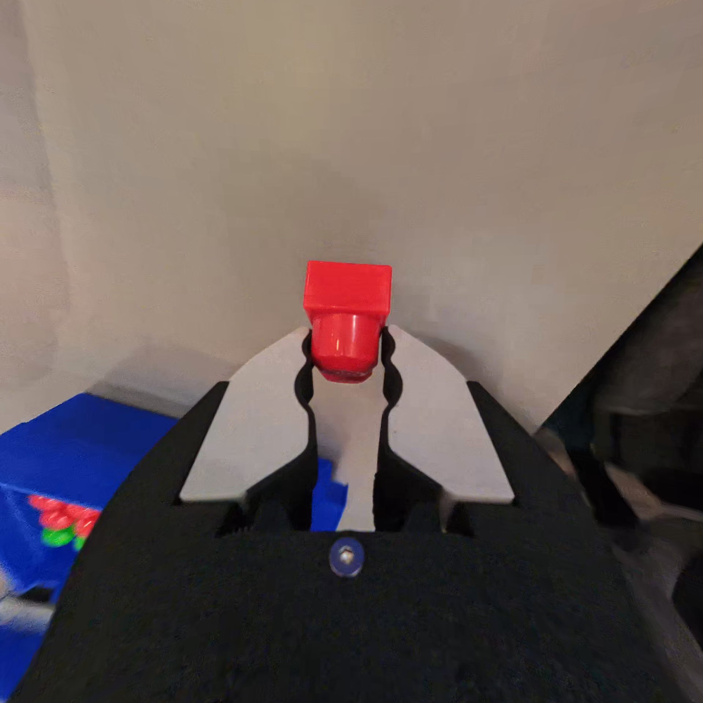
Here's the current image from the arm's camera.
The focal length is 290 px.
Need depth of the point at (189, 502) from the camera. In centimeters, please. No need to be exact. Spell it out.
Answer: Six centimetres
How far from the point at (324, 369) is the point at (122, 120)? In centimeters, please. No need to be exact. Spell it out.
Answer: Twenty-one centimetres
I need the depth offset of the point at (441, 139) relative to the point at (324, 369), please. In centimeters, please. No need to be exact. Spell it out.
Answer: Six centimetres
